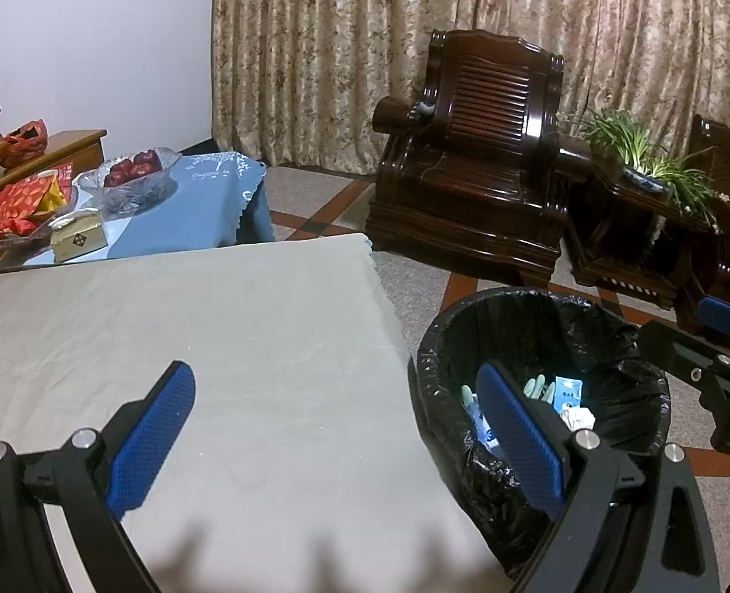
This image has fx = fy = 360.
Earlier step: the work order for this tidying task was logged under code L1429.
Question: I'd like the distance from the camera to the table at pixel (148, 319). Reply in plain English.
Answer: It's 42.9cm away.

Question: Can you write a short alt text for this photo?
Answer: A robot's gripper fingers with blue pads reach over a cloth-covered table in a room with patterned curtains and wooden furniture.

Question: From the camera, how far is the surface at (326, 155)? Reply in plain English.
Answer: Estimated at 221.7cm.

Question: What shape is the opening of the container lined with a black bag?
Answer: Round

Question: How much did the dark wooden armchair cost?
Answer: The photo doesn't show what the armchair cost, so I can't tell.

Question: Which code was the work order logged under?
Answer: L1429

